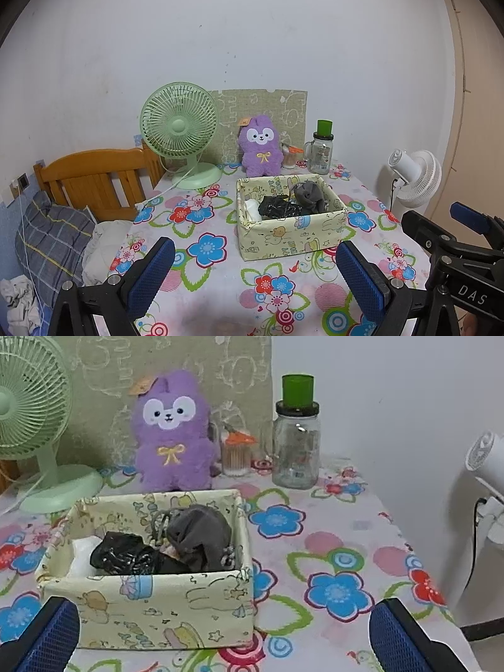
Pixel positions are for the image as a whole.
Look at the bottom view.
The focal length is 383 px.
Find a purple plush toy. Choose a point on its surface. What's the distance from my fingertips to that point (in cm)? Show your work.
Where the fingertips would meet: at (226, 601), depth ≈ 12.9 cm
Purple plush toy: at (171, 433), depth ≈ 62.2 cm
Ahead = object depth - fingertip depth = 62.2 - 12.9 = 49.3 cm
Right of the fingertips ≈ -8.7 cm
Down from the fingertips ≈ -13.9 cm
Straight-line distance = √(ahead² + right² + down²) = √(49.3² + (-8.7)² + (-13.9)²) = 52.0 cm
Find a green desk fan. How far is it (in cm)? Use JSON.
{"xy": [8, 406], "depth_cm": 47.9}
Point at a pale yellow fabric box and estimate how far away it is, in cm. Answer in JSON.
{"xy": [159, 611], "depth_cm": 31.8}
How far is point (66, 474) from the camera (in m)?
0.694
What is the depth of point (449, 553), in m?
0.882
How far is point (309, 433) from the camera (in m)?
0.600
